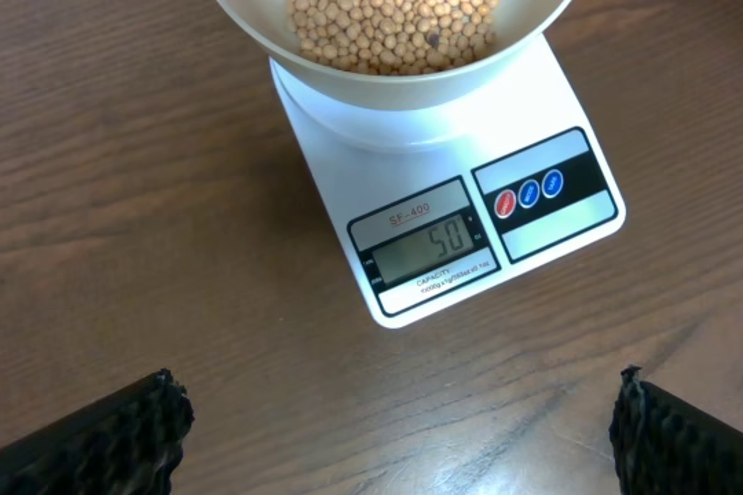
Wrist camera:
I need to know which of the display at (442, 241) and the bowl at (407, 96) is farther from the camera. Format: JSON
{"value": "display"}
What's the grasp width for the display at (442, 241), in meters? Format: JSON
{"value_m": 0.019}
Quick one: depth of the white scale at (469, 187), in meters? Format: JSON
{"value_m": 0.243}
